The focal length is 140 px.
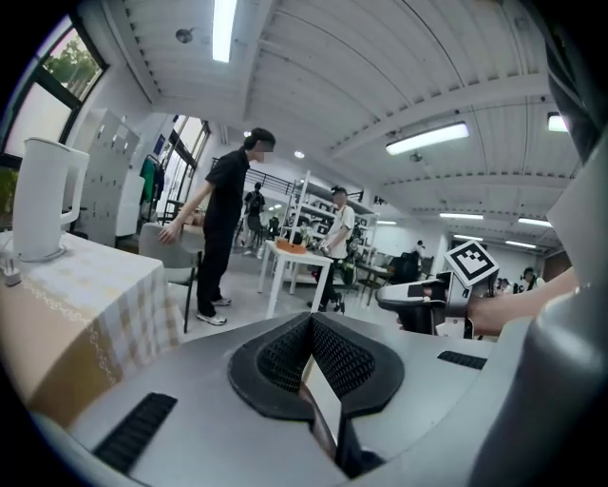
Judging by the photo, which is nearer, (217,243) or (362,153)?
(217,243)

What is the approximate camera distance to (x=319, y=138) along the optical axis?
100.53 inches

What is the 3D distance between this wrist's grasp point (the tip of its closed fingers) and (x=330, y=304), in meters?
2.214

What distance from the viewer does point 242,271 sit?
8.397ft

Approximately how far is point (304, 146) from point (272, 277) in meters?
2.723

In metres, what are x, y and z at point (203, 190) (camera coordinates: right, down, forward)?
(-0.676, -0.341, 0.782)

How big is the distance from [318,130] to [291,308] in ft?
10.039

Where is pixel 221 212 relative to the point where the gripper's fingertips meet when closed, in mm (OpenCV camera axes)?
(-634, -277, 830)

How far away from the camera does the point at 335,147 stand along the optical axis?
2.691m

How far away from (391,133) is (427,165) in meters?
0.817

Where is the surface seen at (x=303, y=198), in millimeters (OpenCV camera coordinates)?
(-80, -723, 2246)

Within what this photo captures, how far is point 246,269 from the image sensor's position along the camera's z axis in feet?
8.767

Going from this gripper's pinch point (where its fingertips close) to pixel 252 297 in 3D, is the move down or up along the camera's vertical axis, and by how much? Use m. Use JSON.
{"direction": "down", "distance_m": 0.655}

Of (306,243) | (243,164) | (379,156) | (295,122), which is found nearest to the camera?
(243,164)

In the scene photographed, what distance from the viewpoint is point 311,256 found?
145.1cm

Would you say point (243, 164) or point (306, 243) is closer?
point (243, 164)

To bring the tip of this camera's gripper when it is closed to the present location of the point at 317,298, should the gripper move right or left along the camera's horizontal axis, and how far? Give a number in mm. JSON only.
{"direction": "right", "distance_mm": 94}

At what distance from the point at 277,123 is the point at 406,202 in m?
4.465

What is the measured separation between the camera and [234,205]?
0.985 meters

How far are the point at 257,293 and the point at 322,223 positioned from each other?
5.522 feet

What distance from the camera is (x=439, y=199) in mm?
3162

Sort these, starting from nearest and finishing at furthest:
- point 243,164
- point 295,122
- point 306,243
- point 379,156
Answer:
point 243,164 < point 306,243 < point 295,122 < point 379,156

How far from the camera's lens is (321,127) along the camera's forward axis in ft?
7.312

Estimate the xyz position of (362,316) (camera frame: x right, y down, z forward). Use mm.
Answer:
(820, 1111, 1992)

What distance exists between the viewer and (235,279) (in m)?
2.130

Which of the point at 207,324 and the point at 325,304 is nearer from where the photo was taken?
the point at 207,324

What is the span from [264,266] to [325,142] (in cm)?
269.9
